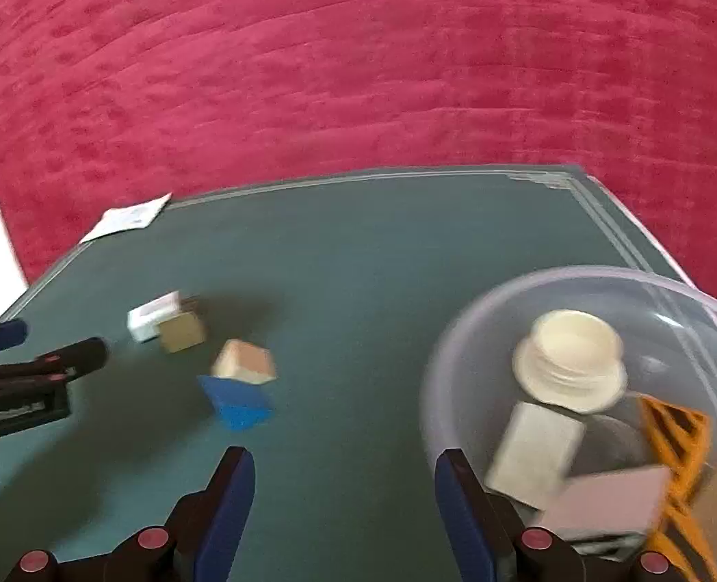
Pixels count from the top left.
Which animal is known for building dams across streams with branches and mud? The beaver
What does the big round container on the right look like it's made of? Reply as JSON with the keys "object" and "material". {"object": "round container", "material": "clear plastic"}
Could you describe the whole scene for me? A robot gripper's two dark fingers reach over a dark green table with a few small blocks on the left, one of them blue. On the right, a see-through bowl holds a cream-coloured round piece, some pale flat items and an orange item with dark gaps or markings. A wrinkled red-pink fabric hangs behind the table.
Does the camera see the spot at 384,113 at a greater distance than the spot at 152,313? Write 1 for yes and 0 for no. 1
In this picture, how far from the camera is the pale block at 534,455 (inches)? About 6.3 inches.
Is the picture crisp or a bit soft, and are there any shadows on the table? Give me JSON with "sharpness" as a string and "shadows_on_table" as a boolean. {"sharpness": "a bit soft", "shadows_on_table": true}
